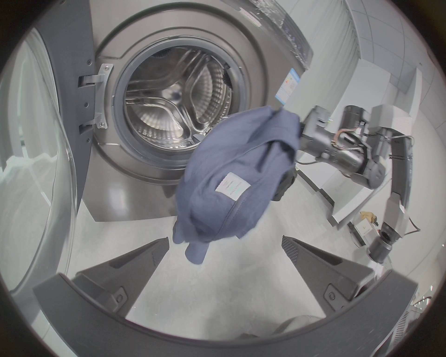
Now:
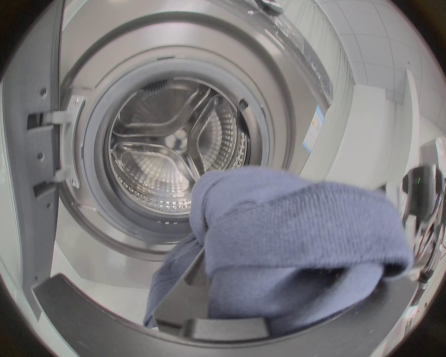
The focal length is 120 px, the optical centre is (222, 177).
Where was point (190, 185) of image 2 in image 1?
[184, 132]
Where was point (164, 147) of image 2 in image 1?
[161, 99]
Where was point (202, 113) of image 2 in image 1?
[195, 68]
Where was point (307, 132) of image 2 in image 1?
[280, 88]
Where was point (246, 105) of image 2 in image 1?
[228, 67]
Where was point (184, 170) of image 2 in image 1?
[179, 119]
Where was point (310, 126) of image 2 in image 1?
[284, 84]
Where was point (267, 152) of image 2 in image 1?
[244, 100]
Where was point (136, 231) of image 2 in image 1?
[149, 158]
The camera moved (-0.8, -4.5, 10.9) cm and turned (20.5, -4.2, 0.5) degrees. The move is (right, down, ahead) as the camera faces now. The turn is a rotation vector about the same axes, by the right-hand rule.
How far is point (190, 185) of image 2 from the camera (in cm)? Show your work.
Match in image 1: (184, 132)
Lens distortion: small
With the camera's turn undone = (184, 132) rotated by (-20.5, 4.2, -0.5) degrees = (195, 178)
Disparity in y = 178 - 185 = -7 px, too small to triangulate
Depth ≈ 51.2 cm
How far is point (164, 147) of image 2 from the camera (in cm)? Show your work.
Match in image 1: (161, 99)
Lens distortion: too large to triangulate
Depth ≈ 40.7 cm
